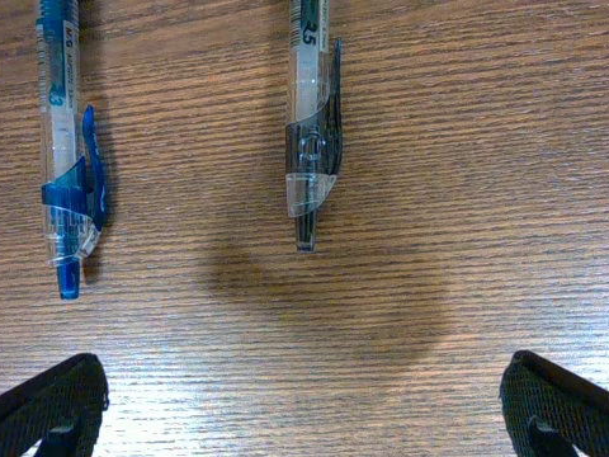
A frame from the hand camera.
> How far does the surface at (536,150) sit from the surface at (411,357)? Measure in cm.
6.5
> What's the as-the-crow-flies distance from the surface at (222,433) to the surface at (333,133)? Measure in cm.
9.3
> Find the depth of the surface at (217,257). Measure in cm.
12.0
> How far is the surface at (136,194) from me, looking through this camera? Measure in cm.
12.3
> Distance of the surface at (536,150) from the lens? Measure in cm.
10.7
> How far apart are the surface at (136,194) and the surface at (217,257) in real space, point to point? Measure in cm.
3.1
> Depth reading at the surface at (411,357)? Measure in cm.
11.4
